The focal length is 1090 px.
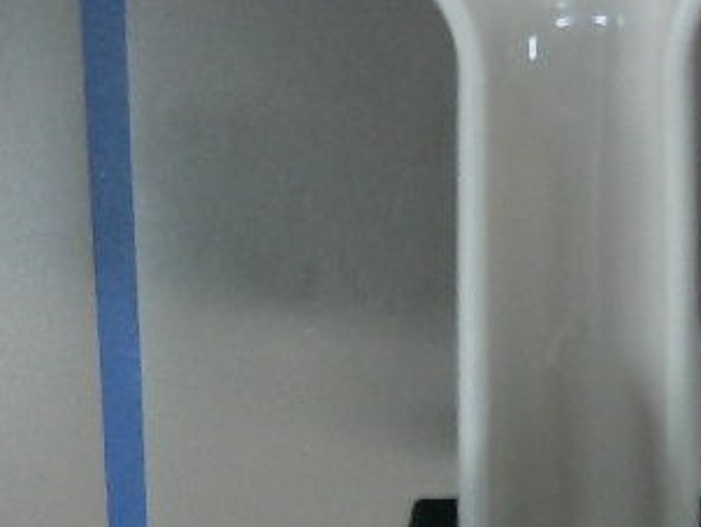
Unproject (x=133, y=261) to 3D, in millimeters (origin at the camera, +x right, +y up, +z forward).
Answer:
(-46, 0, 241)

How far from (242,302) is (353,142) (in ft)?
0.14

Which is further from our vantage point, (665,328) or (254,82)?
(254,82)

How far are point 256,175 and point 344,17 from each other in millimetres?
37

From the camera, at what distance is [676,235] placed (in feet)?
0.49

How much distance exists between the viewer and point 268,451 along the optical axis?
0.24m

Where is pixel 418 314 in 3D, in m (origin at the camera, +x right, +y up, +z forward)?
(0.014, -0.011, 0.228)

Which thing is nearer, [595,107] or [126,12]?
[595,107]

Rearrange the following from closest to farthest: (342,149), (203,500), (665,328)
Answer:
(665,328) → (342,149) → (203,500)

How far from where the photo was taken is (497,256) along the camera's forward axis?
155mm

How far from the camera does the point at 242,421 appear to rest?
0.24 m

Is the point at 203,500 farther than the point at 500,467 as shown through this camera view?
Yes

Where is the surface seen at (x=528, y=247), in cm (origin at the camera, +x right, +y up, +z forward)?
(2.6, 0.2, 15.6)

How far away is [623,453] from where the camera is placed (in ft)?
0.49

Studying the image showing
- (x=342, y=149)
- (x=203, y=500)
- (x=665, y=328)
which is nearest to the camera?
(x=665, y=328)

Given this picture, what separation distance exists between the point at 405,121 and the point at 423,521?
0.10m

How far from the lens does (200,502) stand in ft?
0.82

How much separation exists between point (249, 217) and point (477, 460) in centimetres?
10.0

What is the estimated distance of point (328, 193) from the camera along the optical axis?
22.7cm

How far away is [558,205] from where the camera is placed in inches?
6.12

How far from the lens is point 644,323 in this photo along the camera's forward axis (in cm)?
15.0
